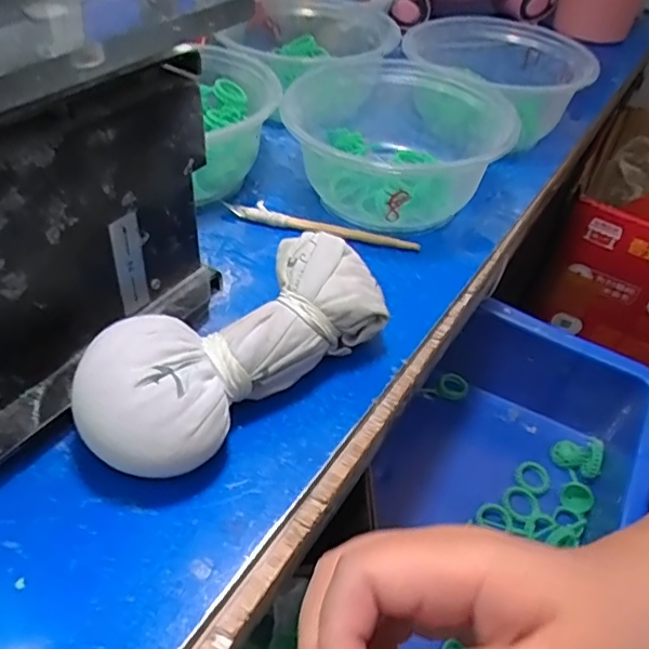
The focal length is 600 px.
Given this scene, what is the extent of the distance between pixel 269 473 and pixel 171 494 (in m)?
0.039

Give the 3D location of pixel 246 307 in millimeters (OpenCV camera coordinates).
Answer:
(-40, -9, 310)

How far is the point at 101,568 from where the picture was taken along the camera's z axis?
0.211 meters

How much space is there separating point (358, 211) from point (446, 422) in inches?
6.90

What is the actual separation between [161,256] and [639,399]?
310 millimetres

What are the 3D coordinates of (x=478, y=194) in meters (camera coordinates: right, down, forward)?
(0.101, -0.085, 0.394)

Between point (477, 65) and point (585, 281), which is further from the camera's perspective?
point (585, 281)

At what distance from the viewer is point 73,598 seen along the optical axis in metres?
0.203

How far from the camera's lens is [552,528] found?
14.86 inches

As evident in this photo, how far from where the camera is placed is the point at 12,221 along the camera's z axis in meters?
0.199

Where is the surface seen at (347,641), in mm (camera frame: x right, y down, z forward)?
(7, 93, 176)

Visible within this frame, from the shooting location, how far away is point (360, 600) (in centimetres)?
18.0

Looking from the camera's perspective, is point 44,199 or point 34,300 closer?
point 44,199

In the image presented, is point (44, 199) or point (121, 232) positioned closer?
point (44, 199)

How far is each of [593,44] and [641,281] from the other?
254 millimetres

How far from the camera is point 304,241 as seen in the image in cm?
28.1

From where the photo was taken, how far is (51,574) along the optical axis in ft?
0.685

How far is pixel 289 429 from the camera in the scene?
258 mm

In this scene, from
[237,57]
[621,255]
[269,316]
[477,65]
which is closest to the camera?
[269,316]

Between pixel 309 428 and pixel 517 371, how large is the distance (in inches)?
9.01

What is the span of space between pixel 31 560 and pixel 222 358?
0.320ft

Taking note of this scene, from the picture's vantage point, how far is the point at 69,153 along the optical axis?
20.7 cm

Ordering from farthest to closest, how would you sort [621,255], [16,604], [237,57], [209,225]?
[621,255], [237,57], [209,225], [16,604]
